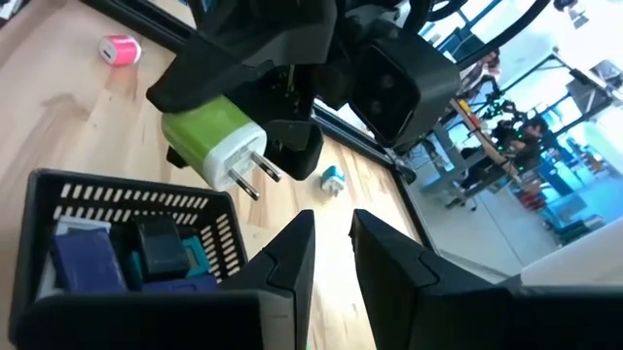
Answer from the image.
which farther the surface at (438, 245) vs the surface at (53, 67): the surface at (438, 245)
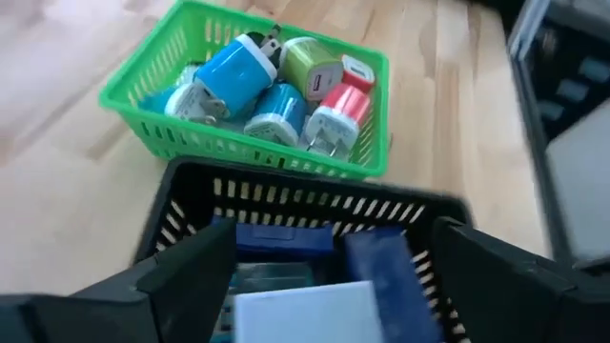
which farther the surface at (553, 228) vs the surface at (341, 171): the surface at (553, 228)
